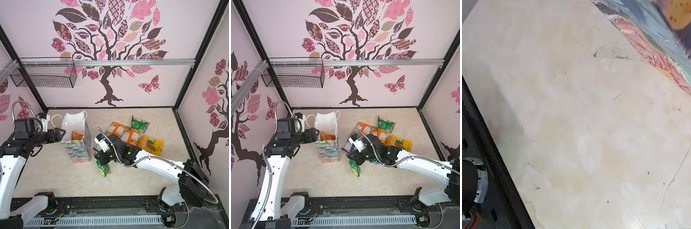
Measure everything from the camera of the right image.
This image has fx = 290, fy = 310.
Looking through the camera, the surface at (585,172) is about 11.6 inches away.
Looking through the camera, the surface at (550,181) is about 12.7 inches away.
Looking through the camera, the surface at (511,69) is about 16.4 inches away.
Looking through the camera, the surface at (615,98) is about 11.6 inches away.
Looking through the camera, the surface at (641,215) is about 9.6 inches away.
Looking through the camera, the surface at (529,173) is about 13.5 inches away.
